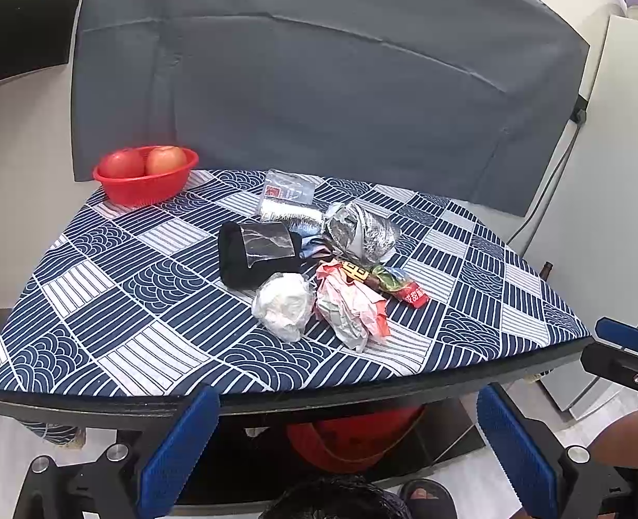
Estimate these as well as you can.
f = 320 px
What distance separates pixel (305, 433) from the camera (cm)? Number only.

43.8

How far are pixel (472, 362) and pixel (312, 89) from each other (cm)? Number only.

52.2

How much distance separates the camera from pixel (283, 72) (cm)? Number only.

51.2

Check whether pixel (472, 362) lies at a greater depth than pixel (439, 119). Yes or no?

no

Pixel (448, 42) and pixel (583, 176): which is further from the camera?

pixel (583, 176)

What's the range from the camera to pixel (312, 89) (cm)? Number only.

54.3

